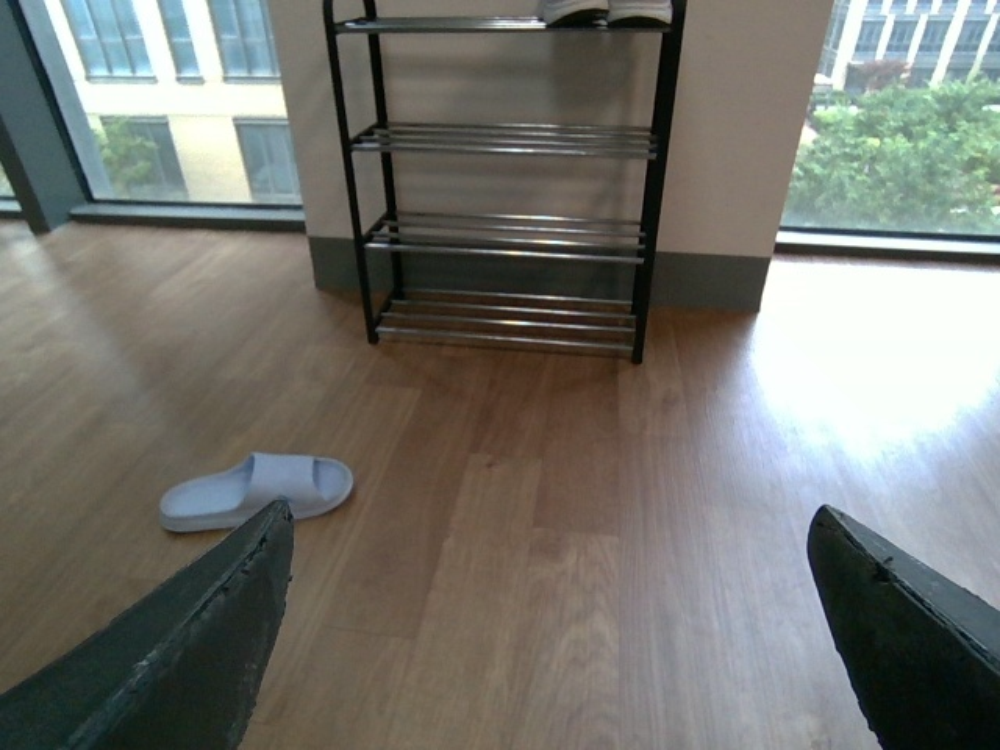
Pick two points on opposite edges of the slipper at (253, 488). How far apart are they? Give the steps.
Physical size ~ 24.1 cm
Opposite edges: (161, 499), (352, 478)
Apparent size = sqrt((352 - 161)**2 + (499 - 478)**2) = 192 px
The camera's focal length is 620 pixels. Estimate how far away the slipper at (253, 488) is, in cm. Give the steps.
Distance = focal length * physical size / apparent size = 620 * 24.1 / 192 = 77.8 cm
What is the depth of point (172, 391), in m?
1.02
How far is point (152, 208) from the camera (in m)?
1.77
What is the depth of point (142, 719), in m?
0.06
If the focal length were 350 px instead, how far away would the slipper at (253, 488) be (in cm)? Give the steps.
Distance = focal length * physical size / apparent size = 350 * 24.1 / 192 = 43.9 cm
